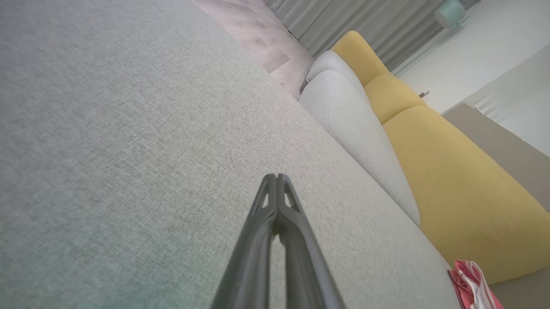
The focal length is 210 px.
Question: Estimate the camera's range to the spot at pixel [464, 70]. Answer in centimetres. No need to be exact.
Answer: ~189 centimetres.

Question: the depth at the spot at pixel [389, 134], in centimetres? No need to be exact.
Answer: ~145 centimetres.

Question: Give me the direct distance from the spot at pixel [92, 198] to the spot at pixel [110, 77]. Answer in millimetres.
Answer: ~94 millimetres.

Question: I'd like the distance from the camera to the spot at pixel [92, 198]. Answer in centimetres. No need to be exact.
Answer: ~11 centimetres.

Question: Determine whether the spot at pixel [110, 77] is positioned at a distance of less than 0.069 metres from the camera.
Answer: Nope.

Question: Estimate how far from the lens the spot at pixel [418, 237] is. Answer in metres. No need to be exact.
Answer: ~0.44 metres.

